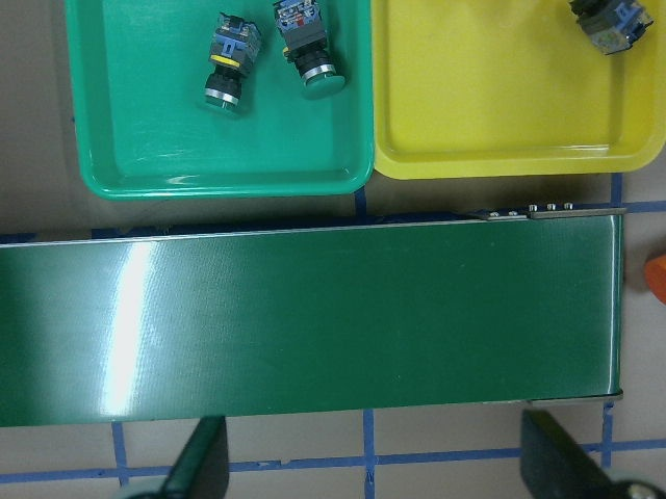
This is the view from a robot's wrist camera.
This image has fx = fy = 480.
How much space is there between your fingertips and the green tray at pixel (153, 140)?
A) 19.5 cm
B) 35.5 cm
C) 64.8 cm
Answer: B
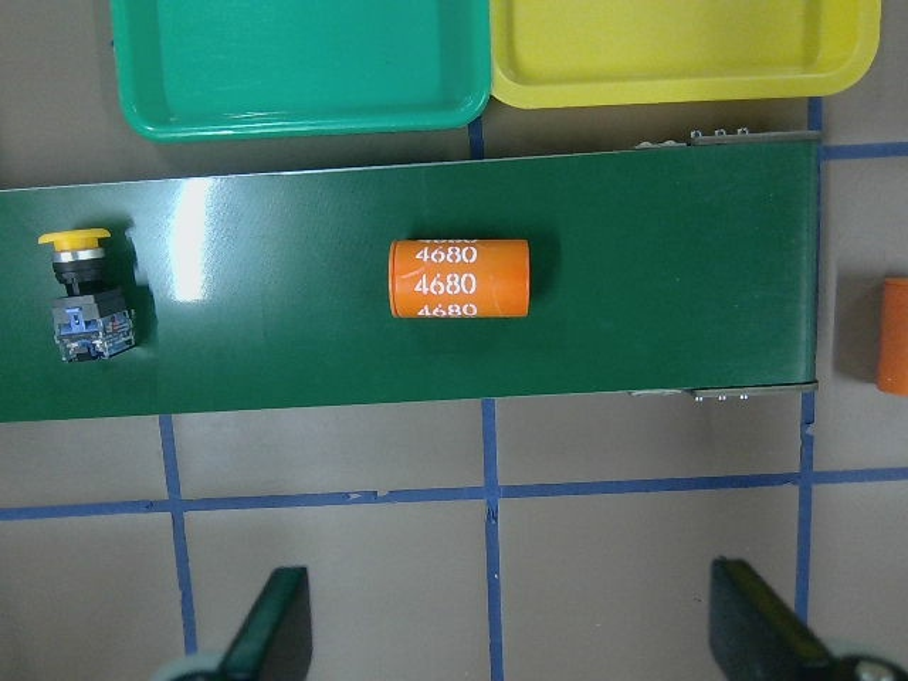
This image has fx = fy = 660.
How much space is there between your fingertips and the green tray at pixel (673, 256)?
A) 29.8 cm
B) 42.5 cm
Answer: A
